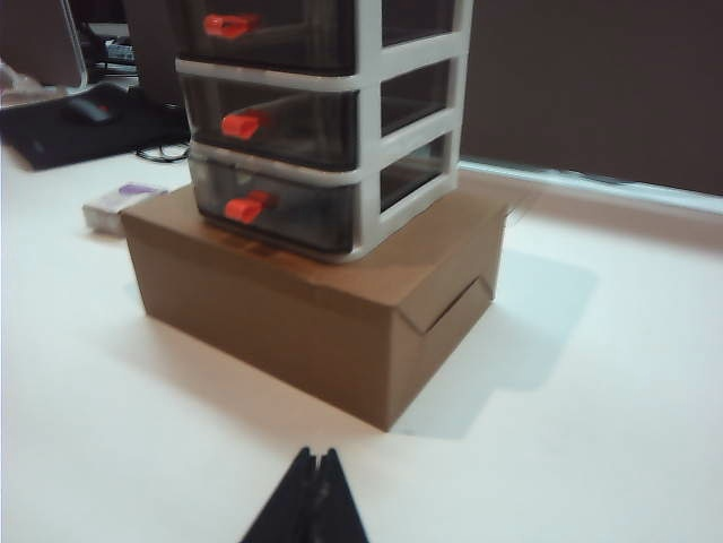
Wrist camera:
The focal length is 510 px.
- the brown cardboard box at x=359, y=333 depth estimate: 0.280 m
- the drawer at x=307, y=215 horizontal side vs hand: left
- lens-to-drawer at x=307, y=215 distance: 0.296 m
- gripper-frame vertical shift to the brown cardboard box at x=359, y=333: down: 0.094 m
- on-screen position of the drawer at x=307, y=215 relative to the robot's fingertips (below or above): above
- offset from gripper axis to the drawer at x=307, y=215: left: 0.030 m, then down: 0.046 m
